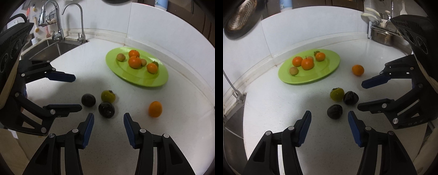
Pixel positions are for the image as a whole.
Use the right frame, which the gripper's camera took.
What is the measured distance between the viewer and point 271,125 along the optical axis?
14.0cm

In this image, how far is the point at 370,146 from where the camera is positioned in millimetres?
50

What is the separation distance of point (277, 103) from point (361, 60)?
0.31m

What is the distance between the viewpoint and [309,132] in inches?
5.23

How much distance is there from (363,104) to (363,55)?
27.8cm

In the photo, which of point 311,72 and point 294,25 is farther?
point 294,25

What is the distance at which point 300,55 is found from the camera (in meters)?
0.32

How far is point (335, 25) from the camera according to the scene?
1.215 ft

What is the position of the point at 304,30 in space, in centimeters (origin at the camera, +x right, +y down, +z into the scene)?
(-12.1, -29.7, 30.5)

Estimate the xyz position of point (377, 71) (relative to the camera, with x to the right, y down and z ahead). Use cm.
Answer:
(16.1, -6.6, 23.5)

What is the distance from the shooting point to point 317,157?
0.332 ft

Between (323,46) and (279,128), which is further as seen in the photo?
(323,46)

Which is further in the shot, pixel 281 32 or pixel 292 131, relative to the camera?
pixel 281 32

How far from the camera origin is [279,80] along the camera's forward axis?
24.3 centimetres

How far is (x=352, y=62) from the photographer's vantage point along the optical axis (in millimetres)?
272

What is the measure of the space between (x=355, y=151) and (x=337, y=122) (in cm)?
6.3

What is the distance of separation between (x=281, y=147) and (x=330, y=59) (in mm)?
288

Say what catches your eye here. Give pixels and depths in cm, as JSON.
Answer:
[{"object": "green persimmon", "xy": [336, 94], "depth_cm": 15.8}]
